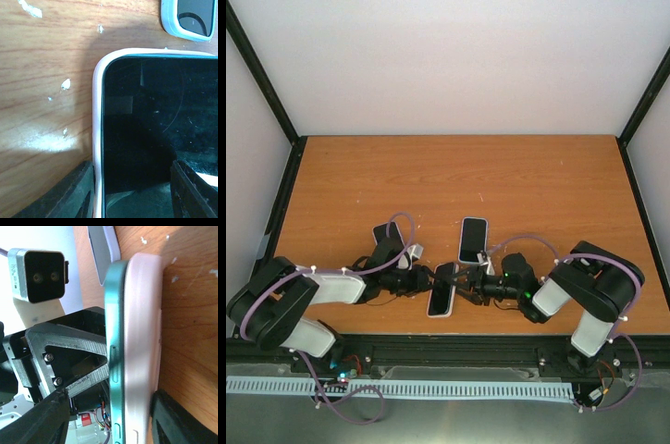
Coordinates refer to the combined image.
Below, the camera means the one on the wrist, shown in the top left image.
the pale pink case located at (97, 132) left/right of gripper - Left
